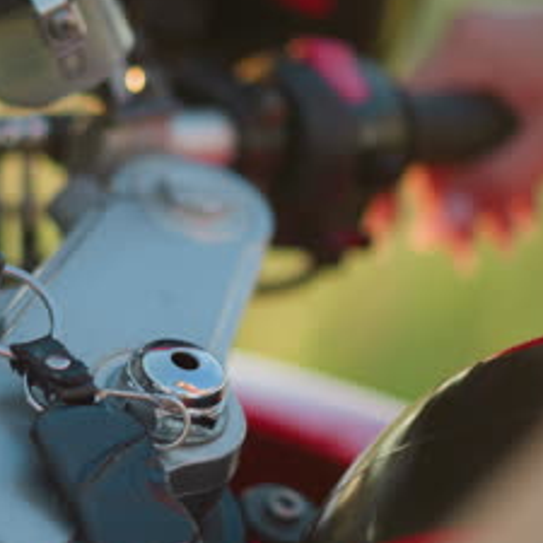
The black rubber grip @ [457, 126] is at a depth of 31.1 inches.
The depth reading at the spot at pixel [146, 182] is 26.3 inches.
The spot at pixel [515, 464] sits 17.9 inches from the camera.
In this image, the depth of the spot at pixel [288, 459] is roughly 27.5 inches.
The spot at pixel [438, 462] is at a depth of 18.6 inches.
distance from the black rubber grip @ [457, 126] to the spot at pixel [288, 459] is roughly 6.9 inches
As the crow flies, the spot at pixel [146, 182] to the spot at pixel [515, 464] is 9.4 inches.
